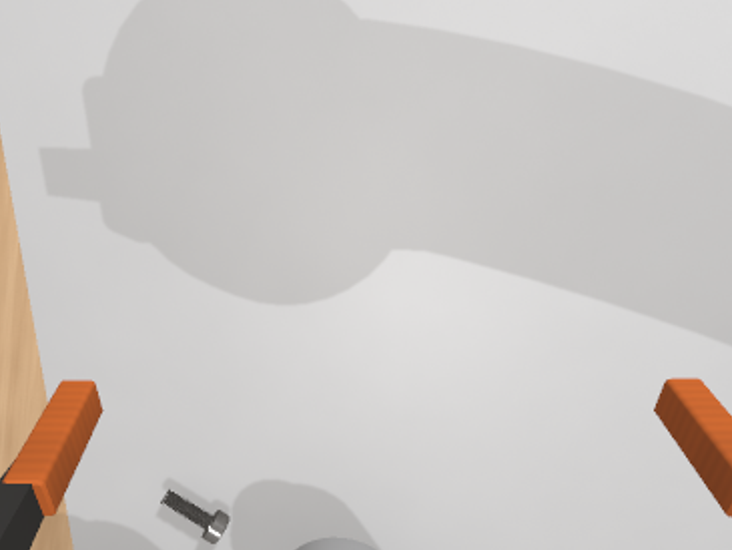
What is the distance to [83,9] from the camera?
17.2cm

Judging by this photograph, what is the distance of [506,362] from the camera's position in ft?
0.651

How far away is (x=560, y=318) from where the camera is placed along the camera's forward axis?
0.195m

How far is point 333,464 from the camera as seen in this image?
208 millimetres

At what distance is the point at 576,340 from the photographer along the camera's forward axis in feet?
0.645

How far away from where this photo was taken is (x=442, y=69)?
177 millimetres

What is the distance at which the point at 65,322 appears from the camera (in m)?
0.195

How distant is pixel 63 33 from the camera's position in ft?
0.570
